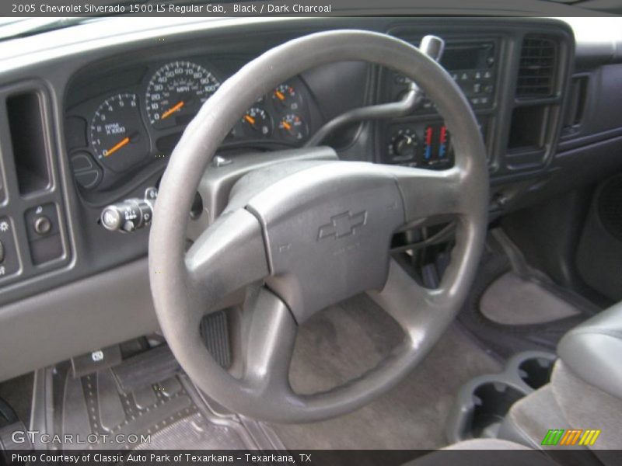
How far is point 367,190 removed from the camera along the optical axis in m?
1.00

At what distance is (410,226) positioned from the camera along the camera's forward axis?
1272 mm

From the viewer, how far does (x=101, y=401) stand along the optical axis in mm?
1572

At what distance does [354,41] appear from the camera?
2.98ft

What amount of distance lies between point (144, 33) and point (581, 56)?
117 cm

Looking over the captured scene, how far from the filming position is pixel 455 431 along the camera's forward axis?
159 cm

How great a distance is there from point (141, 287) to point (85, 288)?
4.3 inches

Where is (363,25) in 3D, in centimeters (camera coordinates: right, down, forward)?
(11, -42, 133)

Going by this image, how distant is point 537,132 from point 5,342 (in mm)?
1350

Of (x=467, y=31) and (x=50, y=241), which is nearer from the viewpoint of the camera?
(x=50, y=241)

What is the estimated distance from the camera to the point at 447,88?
1029 mm

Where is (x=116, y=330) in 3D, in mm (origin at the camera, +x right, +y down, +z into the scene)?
(-370, 185, 1255)

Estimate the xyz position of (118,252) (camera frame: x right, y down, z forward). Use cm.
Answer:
(-34, 4, 117)

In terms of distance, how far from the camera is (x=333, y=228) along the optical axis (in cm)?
96

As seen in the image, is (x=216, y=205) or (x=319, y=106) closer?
(x=216, y=205)

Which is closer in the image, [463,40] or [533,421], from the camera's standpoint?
[533,421]

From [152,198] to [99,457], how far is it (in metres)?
0.70

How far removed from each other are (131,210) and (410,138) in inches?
27.5

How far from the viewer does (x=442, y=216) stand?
4.43 feet

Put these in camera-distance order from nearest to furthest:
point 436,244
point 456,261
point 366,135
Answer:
1. point 456,261
2. point 366,135
3. point 436,244

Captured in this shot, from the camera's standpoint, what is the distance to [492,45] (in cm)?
154

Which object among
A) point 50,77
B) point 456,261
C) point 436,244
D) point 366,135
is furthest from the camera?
point 436,244

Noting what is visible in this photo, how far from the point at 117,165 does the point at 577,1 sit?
138cm
